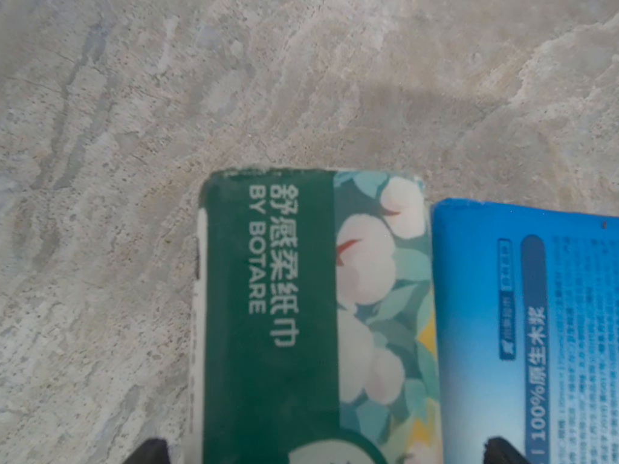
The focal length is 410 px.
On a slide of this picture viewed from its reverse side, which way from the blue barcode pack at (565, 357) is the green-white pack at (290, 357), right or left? right
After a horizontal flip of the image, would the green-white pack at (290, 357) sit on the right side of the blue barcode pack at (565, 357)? yes
